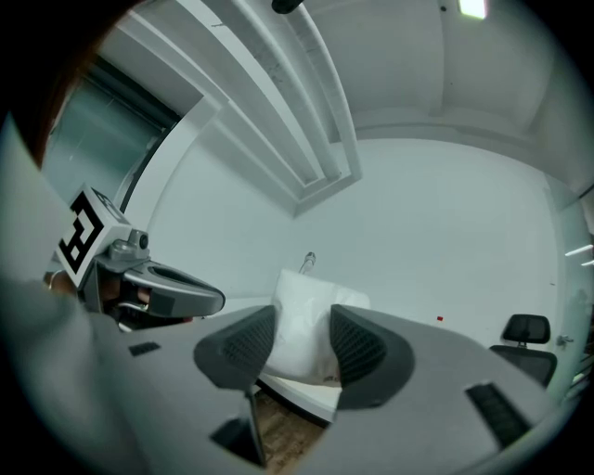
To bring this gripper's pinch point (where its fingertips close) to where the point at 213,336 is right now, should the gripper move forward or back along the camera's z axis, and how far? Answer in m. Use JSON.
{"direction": "back", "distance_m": 0.053}

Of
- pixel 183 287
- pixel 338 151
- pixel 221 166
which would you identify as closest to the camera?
pixel 183 287

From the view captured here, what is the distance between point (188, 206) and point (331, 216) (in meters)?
0.926

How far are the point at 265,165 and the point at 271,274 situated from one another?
32.18 inches

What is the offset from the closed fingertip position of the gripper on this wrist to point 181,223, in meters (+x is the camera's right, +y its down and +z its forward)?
(-0.542, -0.114, 0.432)

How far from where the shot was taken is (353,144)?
2.544 feet

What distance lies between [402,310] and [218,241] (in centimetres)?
111.5

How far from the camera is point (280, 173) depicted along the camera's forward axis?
1047 millimetres

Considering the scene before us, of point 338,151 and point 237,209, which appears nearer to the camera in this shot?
point 237,209

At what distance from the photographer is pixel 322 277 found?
0.949 metres

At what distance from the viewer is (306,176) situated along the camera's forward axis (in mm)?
1269

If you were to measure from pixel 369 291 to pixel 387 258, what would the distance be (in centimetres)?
23.4

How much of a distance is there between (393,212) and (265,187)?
2.967 ft

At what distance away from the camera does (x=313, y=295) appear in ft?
0.401

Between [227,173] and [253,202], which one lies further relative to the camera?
[253,202]

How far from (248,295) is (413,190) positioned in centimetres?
138.3

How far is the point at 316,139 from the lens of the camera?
82.3cm

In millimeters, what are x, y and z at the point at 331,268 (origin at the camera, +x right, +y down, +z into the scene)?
(222, 224, 940)

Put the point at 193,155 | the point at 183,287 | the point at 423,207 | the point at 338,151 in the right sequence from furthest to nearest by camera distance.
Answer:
1. the point at 338,151
2. the point at 423,207
3. the point at 193,155
4. the point at 183,287

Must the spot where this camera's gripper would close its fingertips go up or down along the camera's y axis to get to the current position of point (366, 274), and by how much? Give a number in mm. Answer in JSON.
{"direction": "down", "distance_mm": 186}

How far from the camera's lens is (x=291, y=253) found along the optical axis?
44.57 inches

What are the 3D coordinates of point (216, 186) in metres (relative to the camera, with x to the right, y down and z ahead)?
(-0.441, -0.263, 0.662)

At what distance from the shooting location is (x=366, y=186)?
1002 millimetres

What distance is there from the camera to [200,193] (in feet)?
1.952

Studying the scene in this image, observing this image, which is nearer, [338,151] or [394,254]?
[394,254]

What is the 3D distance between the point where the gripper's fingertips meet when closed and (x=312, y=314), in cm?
2.4

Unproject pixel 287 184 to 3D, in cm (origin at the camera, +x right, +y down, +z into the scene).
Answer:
(-10.2, -43.4, 112.4)
